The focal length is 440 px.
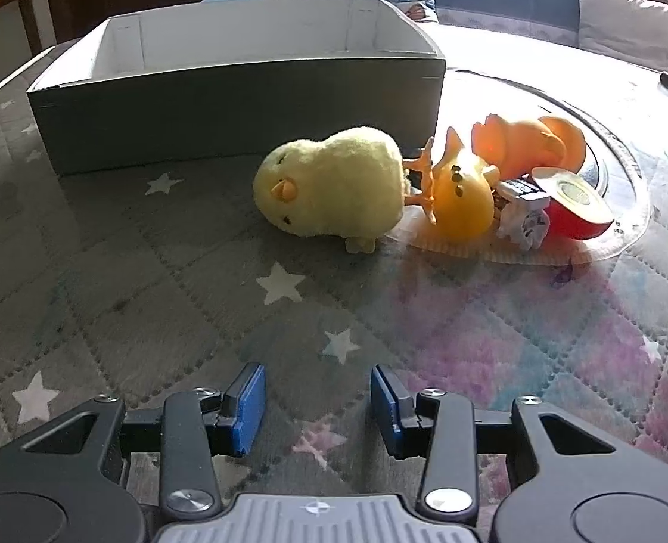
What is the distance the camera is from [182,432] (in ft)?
0.26

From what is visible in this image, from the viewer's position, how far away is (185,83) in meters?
0.24

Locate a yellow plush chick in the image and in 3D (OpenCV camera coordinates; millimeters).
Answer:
(329,191), at (-2, -36, 200)

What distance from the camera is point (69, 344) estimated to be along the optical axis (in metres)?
0.18

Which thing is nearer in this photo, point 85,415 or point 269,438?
point 85,415

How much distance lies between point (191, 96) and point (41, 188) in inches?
5.25

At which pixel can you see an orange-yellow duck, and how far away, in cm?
(460, 199), 20.9 cm

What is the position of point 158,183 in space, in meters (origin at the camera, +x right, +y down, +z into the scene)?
(-0.111, -0.056, 0.264)

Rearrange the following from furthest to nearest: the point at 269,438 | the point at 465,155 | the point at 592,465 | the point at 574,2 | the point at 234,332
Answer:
the point at 574,2 > the point at 465,155 > the point at 234,332 > the point at 269,438 > the point at 592,465

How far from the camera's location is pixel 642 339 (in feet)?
0.62

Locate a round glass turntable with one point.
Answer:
(627, 199)

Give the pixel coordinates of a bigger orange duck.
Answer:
(531, 143)

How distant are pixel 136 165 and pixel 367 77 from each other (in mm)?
164

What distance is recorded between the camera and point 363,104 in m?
0.27

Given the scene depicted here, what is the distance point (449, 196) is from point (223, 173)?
143 mm

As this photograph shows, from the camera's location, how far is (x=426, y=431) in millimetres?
97

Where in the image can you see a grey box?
[233,110]

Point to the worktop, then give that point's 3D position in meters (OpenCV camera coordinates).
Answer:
(78, 301), at (-0.126, 0.015, 0.194)

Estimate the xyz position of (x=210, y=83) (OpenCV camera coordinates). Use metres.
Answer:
(-0.073, -0.112, 0.242)

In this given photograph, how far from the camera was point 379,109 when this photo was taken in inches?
10.74

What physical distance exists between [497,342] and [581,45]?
208.3 centimetres

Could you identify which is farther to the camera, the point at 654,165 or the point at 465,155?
the point at 654,165

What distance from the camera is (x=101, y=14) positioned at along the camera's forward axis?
186.0 cm
